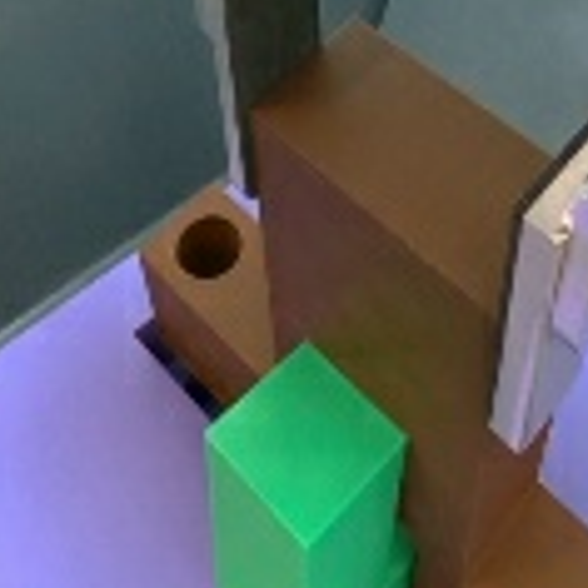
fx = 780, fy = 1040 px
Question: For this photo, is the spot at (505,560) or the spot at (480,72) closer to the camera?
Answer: the spot at (505,560)

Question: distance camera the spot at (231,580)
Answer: 7.1 inches

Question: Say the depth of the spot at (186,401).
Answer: 9.3 inches

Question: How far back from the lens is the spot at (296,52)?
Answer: 6.1 inches

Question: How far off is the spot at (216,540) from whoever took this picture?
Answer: 6.9 inches

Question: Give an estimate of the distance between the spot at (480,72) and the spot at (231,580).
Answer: 11.0 inches

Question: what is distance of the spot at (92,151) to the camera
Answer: 13.3 inches

